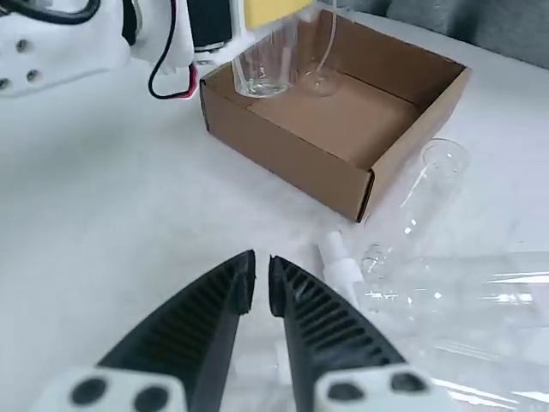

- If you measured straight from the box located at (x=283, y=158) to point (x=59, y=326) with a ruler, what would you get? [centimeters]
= 17.7
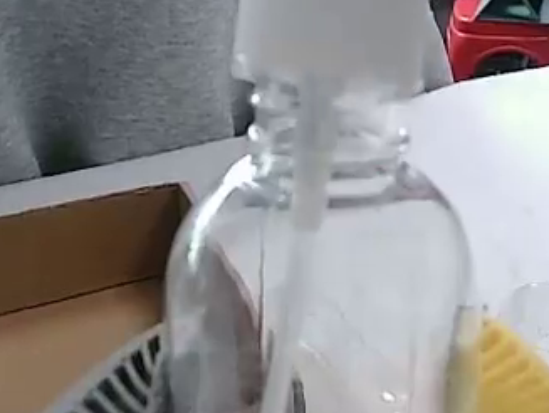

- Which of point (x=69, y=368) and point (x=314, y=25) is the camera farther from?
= point (x=69, y=368)
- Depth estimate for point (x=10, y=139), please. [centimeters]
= 44.9
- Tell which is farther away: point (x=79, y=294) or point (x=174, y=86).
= point (x=174, y=86)
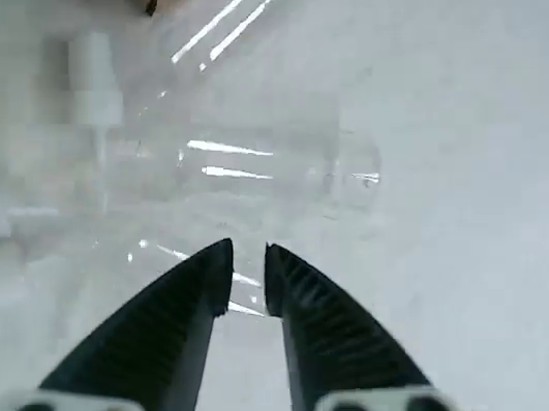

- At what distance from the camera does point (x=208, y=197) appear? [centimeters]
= 21.8
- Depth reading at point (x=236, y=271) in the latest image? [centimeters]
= 22.3
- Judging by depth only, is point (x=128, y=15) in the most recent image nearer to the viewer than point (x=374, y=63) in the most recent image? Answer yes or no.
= Yes.
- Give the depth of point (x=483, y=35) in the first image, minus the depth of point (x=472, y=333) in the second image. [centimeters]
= 30.1
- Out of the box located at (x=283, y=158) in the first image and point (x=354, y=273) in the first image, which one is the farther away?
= box located at (x=283, y=158) in the first image
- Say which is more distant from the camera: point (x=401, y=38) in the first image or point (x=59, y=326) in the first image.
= point (x=401, y=38) in the first image
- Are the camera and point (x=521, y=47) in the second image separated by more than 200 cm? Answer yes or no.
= No.
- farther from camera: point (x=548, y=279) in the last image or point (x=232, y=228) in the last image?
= point (x=548, y=279) in the last image
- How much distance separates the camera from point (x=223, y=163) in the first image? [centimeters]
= 31.5
